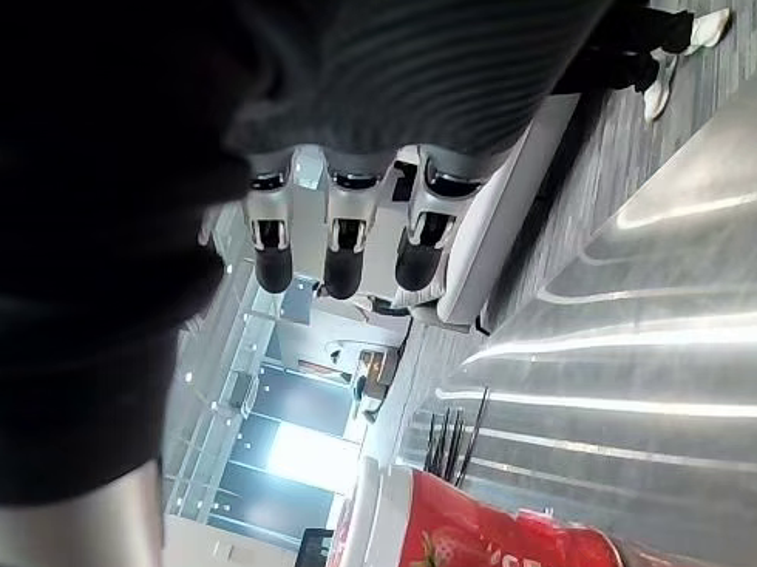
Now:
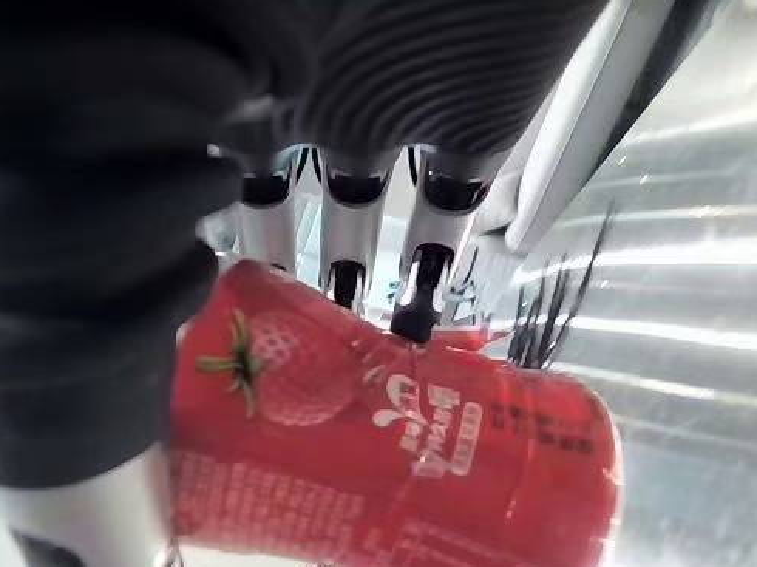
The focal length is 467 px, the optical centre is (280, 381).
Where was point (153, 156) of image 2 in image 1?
on the gripper
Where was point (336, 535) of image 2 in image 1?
moved
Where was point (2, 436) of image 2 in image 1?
on the gripper
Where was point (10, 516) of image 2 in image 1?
on the gripper
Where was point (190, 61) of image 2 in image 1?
on the gripper
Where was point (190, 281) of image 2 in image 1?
on the gripper
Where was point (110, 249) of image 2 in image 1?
on the gripper
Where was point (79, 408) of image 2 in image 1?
on the gripper
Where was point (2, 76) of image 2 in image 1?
on the gripper
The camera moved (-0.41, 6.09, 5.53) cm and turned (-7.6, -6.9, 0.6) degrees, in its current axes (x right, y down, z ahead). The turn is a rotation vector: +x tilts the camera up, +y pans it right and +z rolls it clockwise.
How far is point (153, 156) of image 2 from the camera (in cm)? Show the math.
Match in image 1: it moves with the camera, so can't triangulate
Depth by eye ≈ 5.0 cm
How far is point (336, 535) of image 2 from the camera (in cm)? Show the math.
Match in image 1: it moved, so can't triangulate
Depth by eye ≈ 9.2 cm
